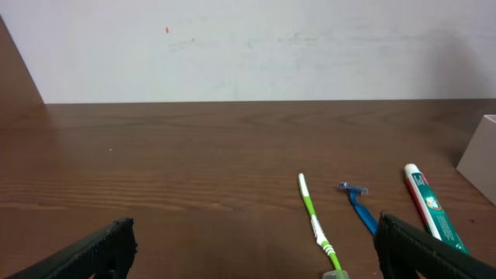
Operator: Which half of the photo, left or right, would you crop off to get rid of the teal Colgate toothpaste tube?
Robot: right
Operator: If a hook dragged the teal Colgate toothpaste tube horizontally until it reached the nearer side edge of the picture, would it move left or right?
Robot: right
